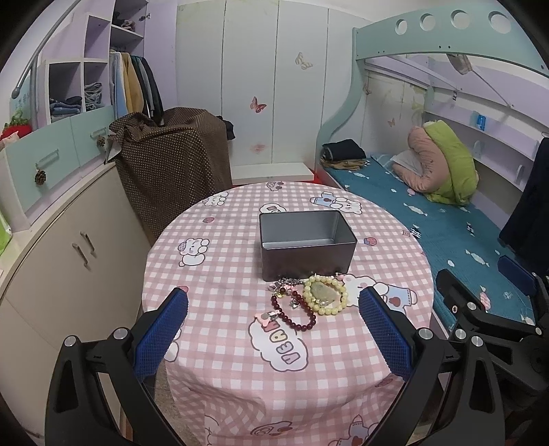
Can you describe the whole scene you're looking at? A table with a patterned cloth stands in a small bedroom, holding an open grey bin and some beaded jewellery. Behind it are white wardrobe doors with butterfly decorations, and a bed with pillows is on the right. Open shelves with clothes and a dark brown cloth draped nearby are on the left, and black and blue gripper fingers reach in from below.
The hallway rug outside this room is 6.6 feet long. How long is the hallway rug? The hallway rug is 6.6 feet long.
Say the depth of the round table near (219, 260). 14.3 in
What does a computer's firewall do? Filters network traffic
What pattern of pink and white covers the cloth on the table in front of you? Checked
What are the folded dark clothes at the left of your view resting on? Shelves of the open cabinet
